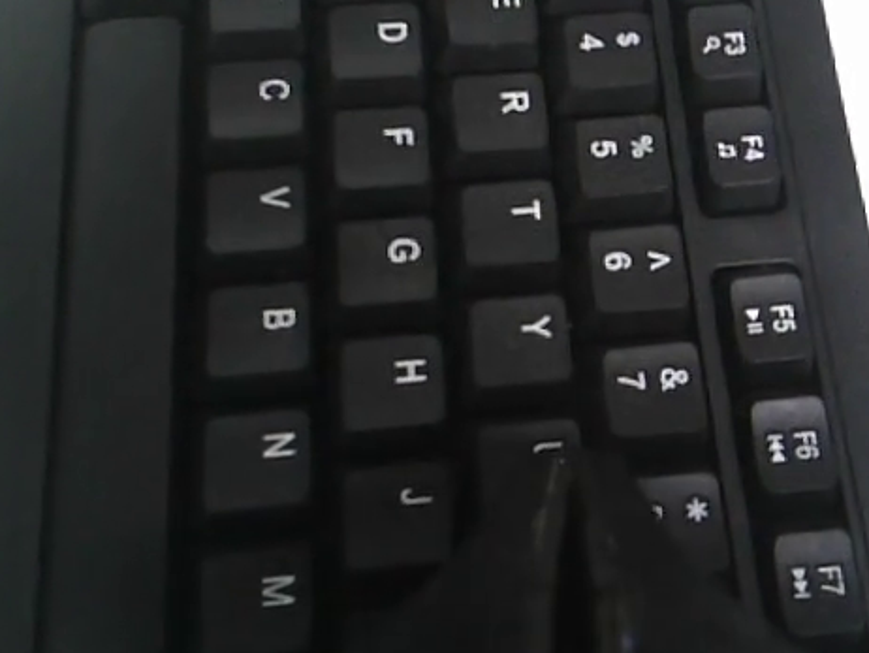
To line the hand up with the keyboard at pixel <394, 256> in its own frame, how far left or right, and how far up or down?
left 1.0 in, up 1.3 in
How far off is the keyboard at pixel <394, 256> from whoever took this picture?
5.5 in
